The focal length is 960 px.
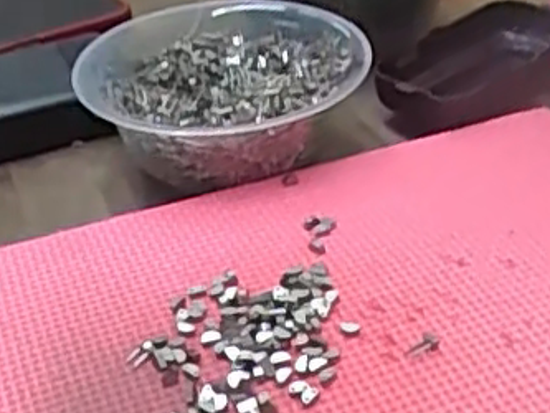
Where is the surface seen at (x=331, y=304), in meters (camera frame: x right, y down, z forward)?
(0.019, 0.033, 0.322)

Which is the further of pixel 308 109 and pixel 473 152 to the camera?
pixel 473 152

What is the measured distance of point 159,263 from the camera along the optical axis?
13.79 inches

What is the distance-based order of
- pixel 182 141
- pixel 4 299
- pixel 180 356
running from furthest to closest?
1. pixel 182 141
2. pixel 4 299
3. pixel 180 356

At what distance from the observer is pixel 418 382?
29.5 centimetres

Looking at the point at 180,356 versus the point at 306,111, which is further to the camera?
the point at 306,111

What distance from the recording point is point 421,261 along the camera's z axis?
1.128ft

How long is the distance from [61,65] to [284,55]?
11.8 cm

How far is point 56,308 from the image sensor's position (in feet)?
1.081

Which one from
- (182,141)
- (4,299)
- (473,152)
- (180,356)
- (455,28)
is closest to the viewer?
(180,356)

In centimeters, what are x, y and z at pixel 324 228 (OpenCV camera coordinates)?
(1.8, 0.8, 35.9)

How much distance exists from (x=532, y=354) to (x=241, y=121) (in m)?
0.143

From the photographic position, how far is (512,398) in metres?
0.288

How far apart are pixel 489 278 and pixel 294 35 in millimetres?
168

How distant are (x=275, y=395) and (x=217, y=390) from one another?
0.69 inches

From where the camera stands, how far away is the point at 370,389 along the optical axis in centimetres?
29.4

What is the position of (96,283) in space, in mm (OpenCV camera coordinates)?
(-64, 28, 342)

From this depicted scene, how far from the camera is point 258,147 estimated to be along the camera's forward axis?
1.256 feet

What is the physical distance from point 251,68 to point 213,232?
0.344 ft

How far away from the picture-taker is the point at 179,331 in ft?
1.032

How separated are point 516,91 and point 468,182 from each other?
9.8cm

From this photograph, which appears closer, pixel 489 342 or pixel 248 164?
pixel 489 342

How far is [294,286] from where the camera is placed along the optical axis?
32.6cm
